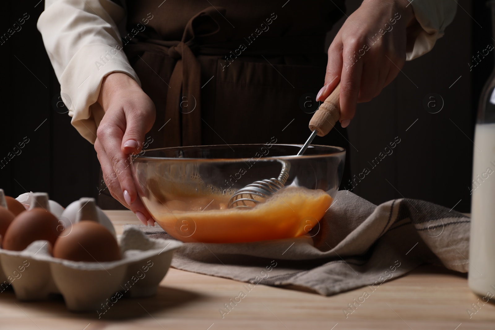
checking depth order, the whisk at (279, 182) or the brown egg at (88, 244) nearer the camera?
a: the brown egg
b: the whisk
=> a
What's the real length of the glass mixing bowl at (229, 171), longest dimension?
a: 952 mm
b: 208 mm
c: 445 mm
d: 97 mm
=> b
How long is the clear glass bowl rim at (289, 156) please?
a: 471 mm
b: 1017 mm
c: 218 mm
=> c
